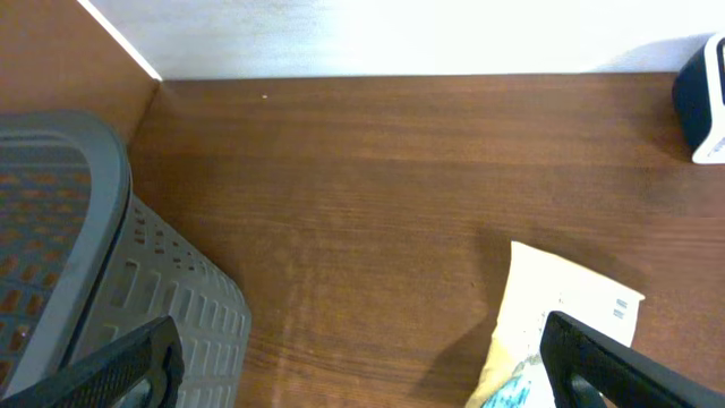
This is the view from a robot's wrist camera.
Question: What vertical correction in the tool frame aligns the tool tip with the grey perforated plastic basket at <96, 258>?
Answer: Down: 26 mm

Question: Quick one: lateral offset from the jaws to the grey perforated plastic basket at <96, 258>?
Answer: Left: 126 mm

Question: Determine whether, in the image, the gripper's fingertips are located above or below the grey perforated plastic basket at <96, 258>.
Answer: Below

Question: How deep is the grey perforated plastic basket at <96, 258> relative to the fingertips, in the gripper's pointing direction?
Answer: 72 mm

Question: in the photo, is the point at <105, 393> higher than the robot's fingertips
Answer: No

